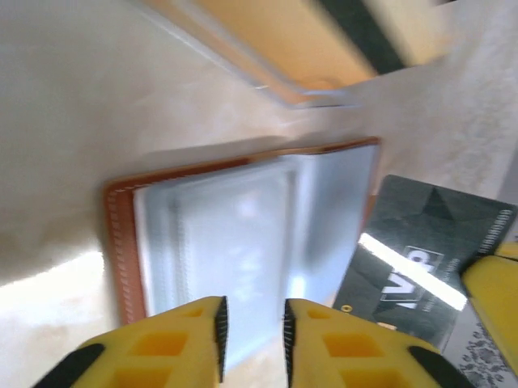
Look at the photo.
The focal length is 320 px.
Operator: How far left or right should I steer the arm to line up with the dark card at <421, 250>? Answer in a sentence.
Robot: The lateral shift required before the jaws line up with the dark card at <421, 250> is 6.9cm right.
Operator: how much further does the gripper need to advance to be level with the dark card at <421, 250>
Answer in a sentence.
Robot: Along the gripper's pointing direction, the dark card at <421, 250> lies ahead of the fingertips by 4.0cm.
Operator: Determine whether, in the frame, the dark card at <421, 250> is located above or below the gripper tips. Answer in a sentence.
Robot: The dark card at <421, 250> appears above the gripper tips in the frame.
